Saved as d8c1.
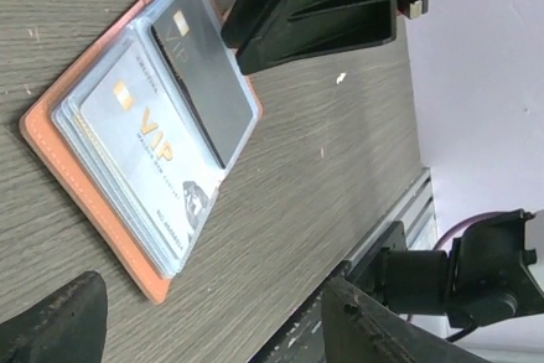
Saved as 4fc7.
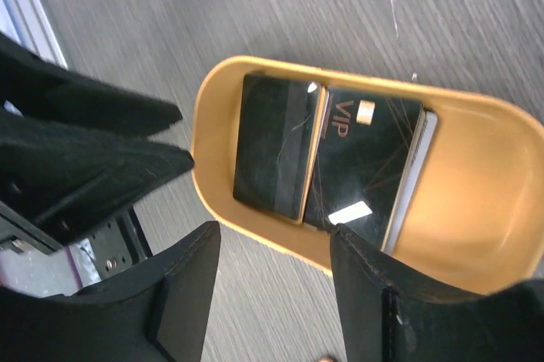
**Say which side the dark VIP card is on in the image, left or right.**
right

